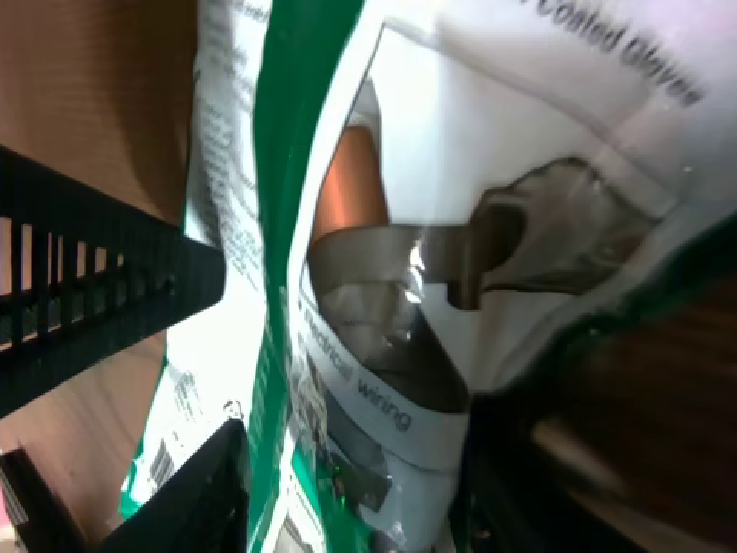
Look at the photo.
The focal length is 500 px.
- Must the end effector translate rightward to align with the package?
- yes
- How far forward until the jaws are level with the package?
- approximately 0.3 in
